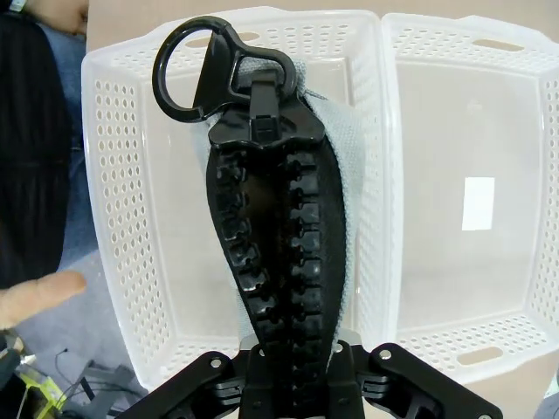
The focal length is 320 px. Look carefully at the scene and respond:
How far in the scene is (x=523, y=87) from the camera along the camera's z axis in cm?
22.6

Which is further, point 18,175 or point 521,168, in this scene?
point 521,168

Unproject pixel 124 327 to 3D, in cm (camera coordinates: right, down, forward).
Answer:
(-12.8, 9.5, 22.9)

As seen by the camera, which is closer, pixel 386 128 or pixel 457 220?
pixel 386 128

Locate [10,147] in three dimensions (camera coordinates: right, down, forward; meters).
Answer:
(-0.243, -0.060, 0.207)

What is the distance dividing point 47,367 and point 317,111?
7.801 feet

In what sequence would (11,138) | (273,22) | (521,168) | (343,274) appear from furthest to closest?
(521,168)
(11,138)
(273,22)
(343,274)

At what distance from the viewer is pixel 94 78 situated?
0.608 feet

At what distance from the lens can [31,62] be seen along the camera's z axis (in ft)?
0.71

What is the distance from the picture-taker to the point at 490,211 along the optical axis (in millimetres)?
255

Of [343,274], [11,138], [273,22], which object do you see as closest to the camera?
[343,274]

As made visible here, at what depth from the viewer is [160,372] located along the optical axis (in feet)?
0.82

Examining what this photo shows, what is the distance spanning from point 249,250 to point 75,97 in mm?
327

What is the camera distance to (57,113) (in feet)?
0.86

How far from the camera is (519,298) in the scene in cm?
27.2

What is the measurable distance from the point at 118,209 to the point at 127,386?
5.299 ft

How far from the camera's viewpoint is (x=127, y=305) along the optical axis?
0.778 feet

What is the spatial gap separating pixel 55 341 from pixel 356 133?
6.865ft

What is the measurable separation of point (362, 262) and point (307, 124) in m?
0.18

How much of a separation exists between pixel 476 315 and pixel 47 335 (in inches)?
83.00

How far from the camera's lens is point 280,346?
9.2 centimetres

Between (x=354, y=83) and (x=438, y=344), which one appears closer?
(x=354, y=83)

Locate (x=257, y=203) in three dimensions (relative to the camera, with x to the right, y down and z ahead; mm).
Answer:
(-6, -3, 92)
